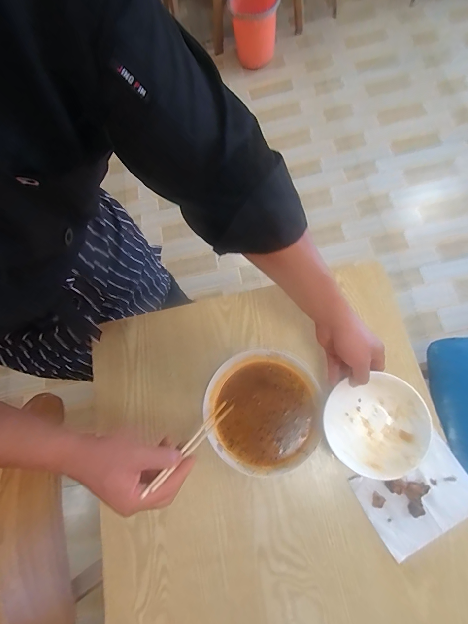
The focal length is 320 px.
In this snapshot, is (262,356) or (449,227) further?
(449,227)

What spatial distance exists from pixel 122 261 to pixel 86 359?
8.93 inches

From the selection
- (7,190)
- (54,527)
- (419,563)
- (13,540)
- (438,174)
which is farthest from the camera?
(438,174)

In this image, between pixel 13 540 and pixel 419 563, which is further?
pixel 13 540

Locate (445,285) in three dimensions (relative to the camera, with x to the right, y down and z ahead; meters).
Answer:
(0.870, -0.108, 1.328)

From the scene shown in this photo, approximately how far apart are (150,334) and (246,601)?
1.507ft

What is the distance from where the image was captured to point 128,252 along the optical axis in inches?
27.55

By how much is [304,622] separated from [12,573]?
499 millimetres

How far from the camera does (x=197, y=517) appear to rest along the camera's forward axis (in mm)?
530

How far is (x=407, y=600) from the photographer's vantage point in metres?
0.471

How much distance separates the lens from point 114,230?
2.122 ft

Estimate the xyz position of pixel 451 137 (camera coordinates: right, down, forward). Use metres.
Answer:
(1.093, -0.875, 1.622)

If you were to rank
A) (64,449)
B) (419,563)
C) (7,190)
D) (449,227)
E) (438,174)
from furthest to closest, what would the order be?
(438,174)
(449,227)
(419,563)
(64,449)
(7,190)

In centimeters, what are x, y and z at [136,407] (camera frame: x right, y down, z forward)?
(-18.0, 17.7, 59.7)

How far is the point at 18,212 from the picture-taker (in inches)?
9.72

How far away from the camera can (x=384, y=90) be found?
1.636 m

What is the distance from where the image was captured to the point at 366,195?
1526 millimetres

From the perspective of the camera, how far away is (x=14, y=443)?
13.82 inches

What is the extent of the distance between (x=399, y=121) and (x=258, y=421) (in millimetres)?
1724

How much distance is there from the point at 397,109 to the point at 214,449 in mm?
1823

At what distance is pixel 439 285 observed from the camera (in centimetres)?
132.8

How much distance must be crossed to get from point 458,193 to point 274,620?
1.650 metres

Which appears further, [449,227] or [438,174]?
[438,174]
